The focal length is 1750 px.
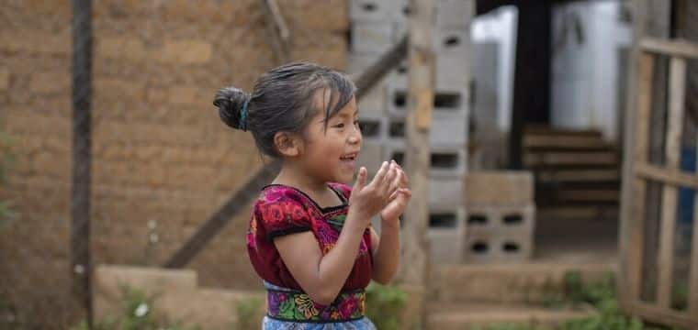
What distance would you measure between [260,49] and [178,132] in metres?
0.70

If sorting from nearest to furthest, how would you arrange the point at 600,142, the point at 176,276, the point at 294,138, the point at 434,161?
1. the point at 294,138
2. the point at 176,276
3. the point at 434,161
4. the point at 600,142

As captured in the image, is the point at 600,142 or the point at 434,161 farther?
the point at 600,142

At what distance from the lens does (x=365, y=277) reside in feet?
14.2

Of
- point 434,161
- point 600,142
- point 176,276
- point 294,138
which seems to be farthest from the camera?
point 600,142

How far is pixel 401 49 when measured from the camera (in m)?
9.35

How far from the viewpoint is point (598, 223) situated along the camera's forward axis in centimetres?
1664

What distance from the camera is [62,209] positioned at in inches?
414

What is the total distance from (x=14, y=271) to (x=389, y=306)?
2.67 metres

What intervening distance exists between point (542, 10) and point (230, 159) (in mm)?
11119

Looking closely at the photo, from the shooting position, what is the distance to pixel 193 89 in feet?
33.6

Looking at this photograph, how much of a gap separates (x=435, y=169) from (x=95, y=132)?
87.7 inches

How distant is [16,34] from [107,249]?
1.39m

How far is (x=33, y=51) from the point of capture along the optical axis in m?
10.4

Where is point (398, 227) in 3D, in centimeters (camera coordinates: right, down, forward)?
(12, 15, 422)

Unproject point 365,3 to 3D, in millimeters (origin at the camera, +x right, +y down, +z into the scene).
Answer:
(97, -981, 10602)

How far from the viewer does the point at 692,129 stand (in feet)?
42.9

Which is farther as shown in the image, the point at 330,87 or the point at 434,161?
the point at 434,161

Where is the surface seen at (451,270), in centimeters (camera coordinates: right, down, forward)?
(64, 66, 1093)

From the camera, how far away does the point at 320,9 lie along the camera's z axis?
10.2 meters

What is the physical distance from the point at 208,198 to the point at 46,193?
1.01 meters

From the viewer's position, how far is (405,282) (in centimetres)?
936

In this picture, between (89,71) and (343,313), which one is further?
(89,71)
